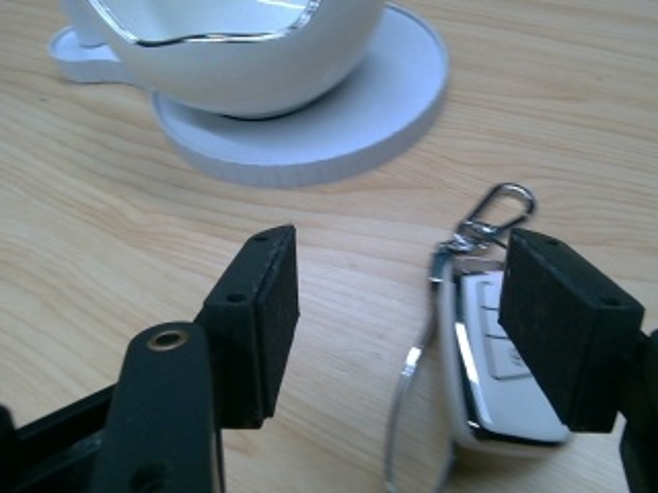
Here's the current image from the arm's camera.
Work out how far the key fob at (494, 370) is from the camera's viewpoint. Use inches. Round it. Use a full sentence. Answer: The z-distance from the camera to the key fob at (494, 370) is 5 in.
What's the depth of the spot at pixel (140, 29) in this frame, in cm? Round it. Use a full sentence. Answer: Along the camera's viewing axis, the spot at pixel (140, 29) is 23 cm out.
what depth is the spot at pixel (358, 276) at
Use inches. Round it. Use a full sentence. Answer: The estimated depth of the spot at pixel (358, 276) from the camera is 7 in.
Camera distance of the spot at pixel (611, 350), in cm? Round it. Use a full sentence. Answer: Looking through the camera, the spot at pixel (611, 350) is about 7 cm away.
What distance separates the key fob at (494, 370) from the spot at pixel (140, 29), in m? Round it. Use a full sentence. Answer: The Euclidean distance from the key fob at (494, 370) to the spot at pixel (140, 29) measures 0.22 m.
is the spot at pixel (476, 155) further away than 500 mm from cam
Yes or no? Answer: no
